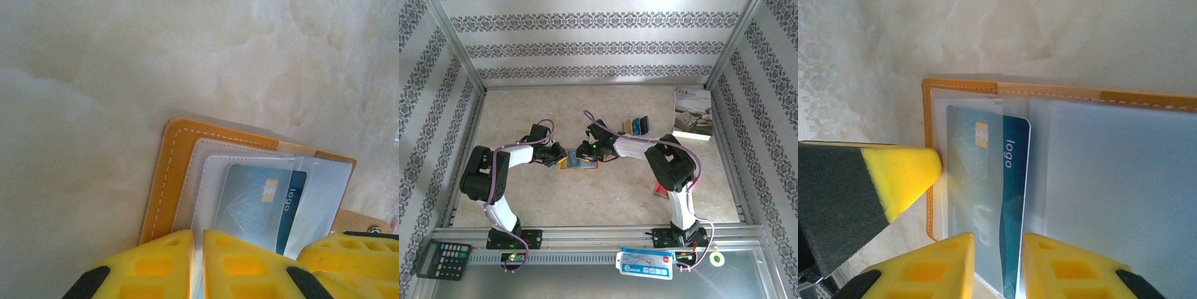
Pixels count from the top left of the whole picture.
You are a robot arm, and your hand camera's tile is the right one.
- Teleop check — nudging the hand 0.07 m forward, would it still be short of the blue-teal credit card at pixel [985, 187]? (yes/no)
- no
